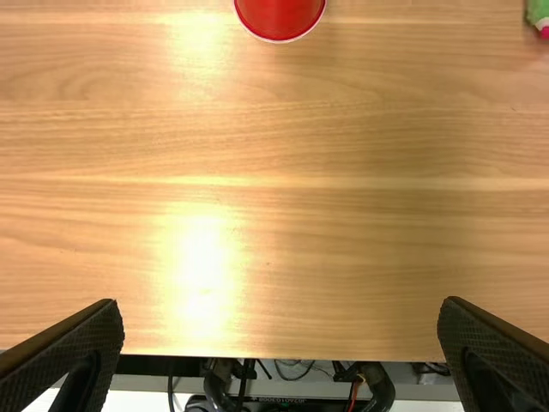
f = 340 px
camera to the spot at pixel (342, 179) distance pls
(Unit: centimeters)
It's 33.6 centimeters away.

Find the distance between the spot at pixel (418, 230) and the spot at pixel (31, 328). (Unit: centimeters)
It comes to 40.5 centimeters.

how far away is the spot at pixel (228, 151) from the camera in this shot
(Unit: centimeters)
It's 33.7 centimeters away.

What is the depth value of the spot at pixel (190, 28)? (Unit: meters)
The depth is 0.336 meters.

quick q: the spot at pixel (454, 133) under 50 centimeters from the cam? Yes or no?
yes

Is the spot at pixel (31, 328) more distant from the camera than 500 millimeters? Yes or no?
no

